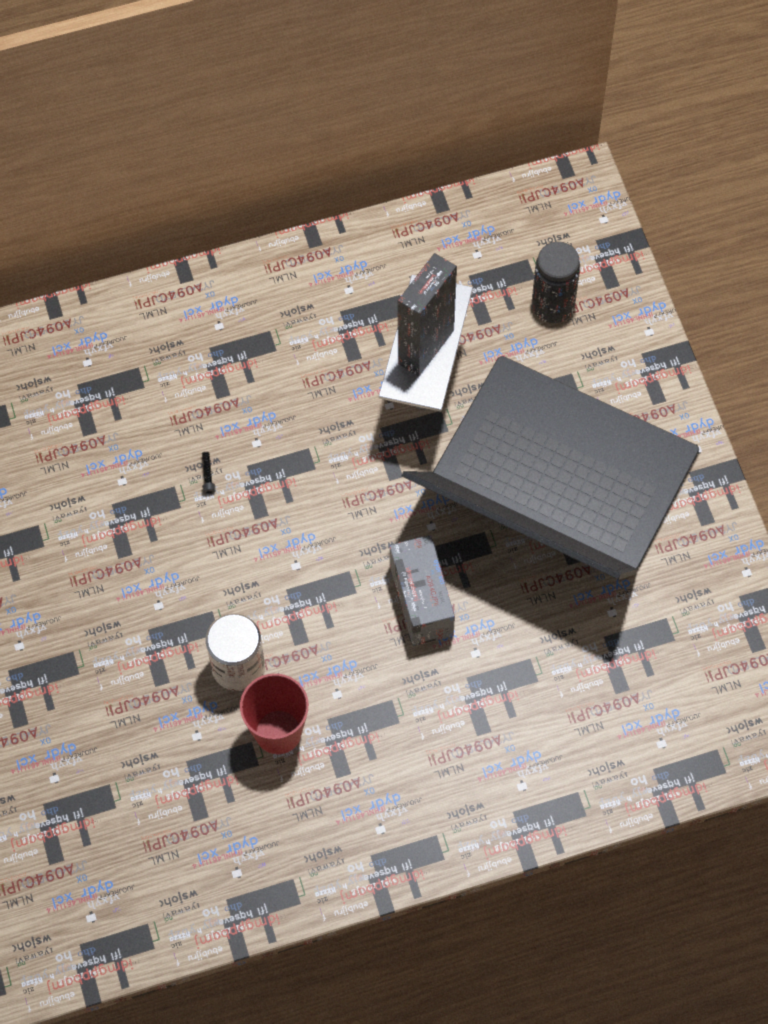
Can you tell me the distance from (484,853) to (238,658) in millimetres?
416

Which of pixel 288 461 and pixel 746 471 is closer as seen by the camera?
pixel 288 461

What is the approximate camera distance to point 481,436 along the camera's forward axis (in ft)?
10.823

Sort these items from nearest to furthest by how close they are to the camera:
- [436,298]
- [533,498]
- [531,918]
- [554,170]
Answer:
[436,298] < [533,498] < [554,170] < [531,918]

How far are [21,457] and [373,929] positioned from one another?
0.998 meters

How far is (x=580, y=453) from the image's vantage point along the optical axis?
328.7 centimetres

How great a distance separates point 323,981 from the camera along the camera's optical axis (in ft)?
12.130

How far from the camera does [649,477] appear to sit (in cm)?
327.2

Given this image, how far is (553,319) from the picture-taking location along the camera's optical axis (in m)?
3.369

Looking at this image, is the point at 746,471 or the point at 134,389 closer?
the point at 134,389

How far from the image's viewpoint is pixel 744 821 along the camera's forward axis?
3.797m

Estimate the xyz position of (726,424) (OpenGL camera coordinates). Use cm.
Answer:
(60.5, 15.5, -408.7)

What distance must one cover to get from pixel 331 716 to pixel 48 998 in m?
0.527

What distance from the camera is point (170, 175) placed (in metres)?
3.321

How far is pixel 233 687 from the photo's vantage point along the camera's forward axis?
3.145 meters

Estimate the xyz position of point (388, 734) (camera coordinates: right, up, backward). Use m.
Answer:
(0.006, -0.301, -3.135)

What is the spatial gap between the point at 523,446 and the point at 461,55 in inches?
22.04
